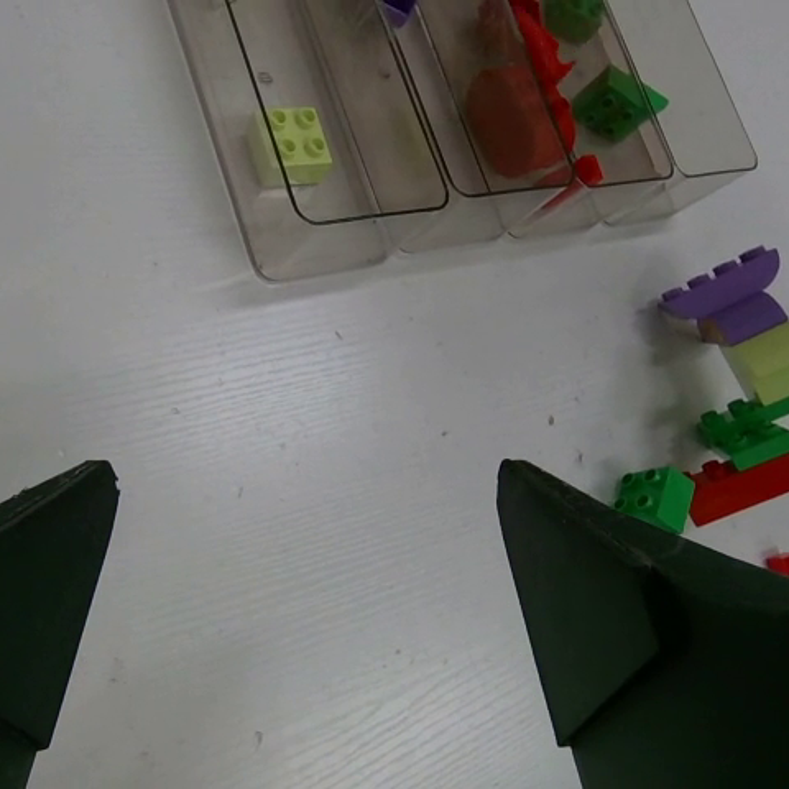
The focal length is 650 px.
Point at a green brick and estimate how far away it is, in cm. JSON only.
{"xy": [564, 25], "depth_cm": 43.5}
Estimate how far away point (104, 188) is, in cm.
29.2
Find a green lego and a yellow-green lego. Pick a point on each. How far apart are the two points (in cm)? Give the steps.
Green lego: pixel (612, 106), depth ≈ 40.5 cm
Yellow-green lego: pixel (295, 124), depth ≈ 31.5 cm
Difference in the image plane ≈ 20.4 cm
Depth difference = 40.5 - 31.5 = 9.0 cm
Straight-line distance = √(difference in the image plane² + depth difference²) = √(20.4² + 9.0²) = 22.3 cm
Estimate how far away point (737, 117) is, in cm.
39.2
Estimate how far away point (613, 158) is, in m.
0.429
